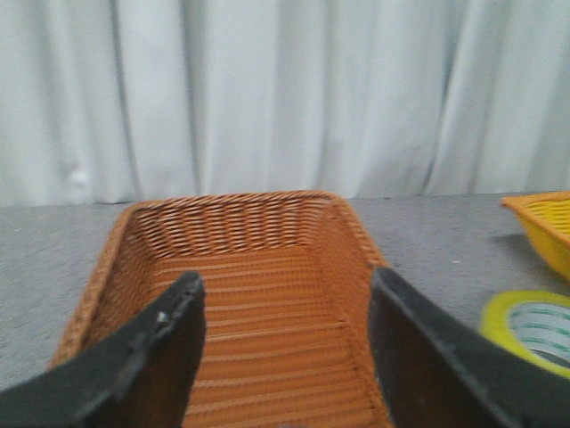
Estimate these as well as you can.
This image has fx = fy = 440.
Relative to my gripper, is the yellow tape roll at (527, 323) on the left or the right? right
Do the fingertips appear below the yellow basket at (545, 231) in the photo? yes
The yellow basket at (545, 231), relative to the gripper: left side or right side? right
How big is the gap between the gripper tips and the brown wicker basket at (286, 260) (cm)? approximately 36.1 centimetres
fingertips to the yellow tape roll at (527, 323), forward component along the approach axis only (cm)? approximately 21.8 centimetres
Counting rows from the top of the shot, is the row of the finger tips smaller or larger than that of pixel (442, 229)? larger
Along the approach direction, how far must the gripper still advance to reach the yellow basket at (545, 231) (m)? approximately 0.310 metres
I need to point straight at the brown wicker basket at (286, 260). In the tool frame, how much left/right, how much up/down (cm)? 0.6 centimetres right and 16.0 centimetres down
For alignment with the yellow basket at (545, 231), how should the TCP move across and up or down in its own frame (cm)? 27.0 centimetres right and 12.0 centimetres down
